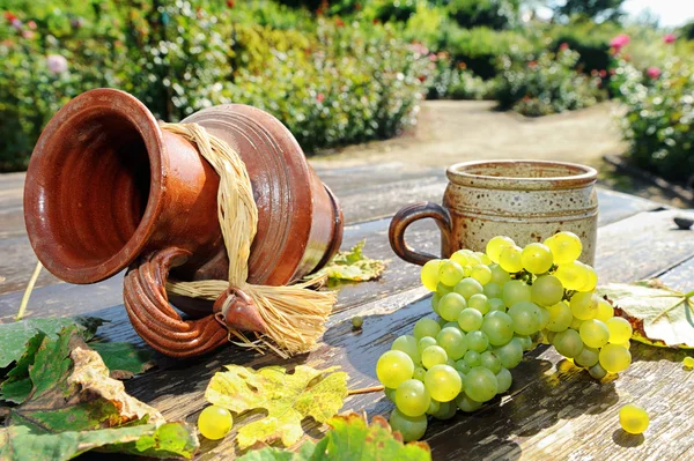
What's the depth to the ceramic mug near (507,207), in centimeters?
56.2 cm

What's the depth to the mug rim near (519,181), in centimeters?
55.6 cm

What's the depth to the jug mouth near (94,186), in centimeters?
53.4 cm

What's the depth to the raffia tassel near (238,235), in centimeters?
50.5 cm

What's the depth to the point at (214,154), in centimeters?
51.2 cm

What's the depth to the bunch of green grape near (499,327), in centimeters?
46.2 cm

